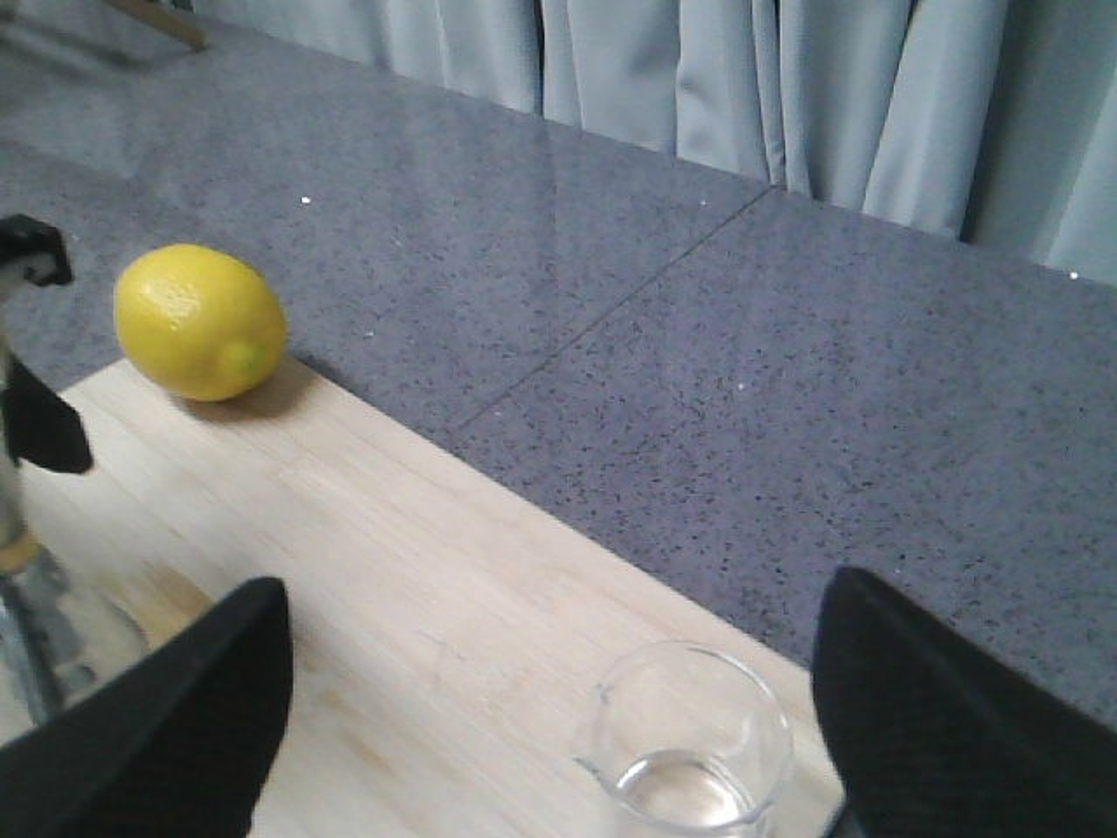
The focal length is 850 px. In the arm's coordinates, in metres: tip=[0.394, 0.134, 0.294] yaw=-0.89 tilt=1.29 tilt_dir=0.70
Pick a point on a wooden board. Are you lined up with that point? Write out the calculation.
Wooden board: pixel (463, 620)
Spot straight below the gripper: below the image
Gap right in the image ≈ -0.045 m
Gap up in the image ≈ 0.123 m
Image right, in the arm's axes = (cos(yaw), sin(yaw)) = (cos(-0.89), sin(-0.89)) = (0.629, -0.777)
Image up, in the arm's axes = (-sin(yaw), cos(yaw)) = (0.777, 0.629)
Move = gap right × image right + gap up × image up = -0.045 × (0.629, -0.777) + 0.123 × (0.777, 0.629) = (0.067, 0.112) m
Goal = tip + move = (0.394, 0.134) + (0.067, 0.112) = (0.461, 0.246) m
Length of the move = √(0.067² + 0.112²) = 0.131 m
Lined up (within 0.02 m)? 0.131 ≥ 0.02, so no
